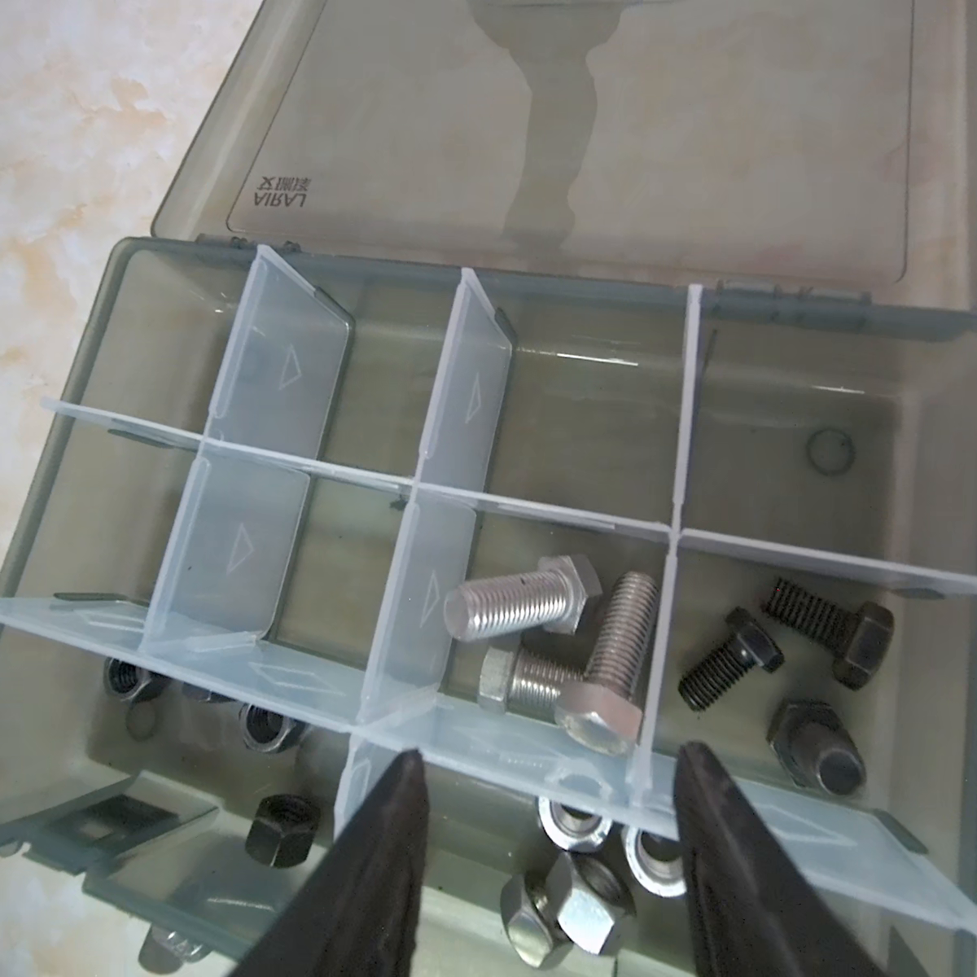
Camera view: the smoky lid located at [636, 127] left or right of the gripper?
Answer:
right
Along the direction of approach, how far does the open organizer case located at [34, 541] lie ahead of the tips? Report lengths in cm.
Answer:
9.8 cm
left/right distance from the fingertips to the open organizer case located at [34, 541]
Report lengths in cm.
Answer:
18.4 cm left
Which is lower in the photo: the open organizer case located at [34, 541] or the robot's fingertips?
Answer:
the robot's fingertips
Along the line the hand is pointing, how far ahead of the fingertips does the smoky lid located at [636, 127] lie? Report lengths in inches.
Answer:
7.8 in
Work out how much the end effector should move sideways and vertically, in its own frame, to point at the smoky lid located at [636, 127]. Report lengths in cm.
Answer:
3.1 cm right / 10.7 cm up
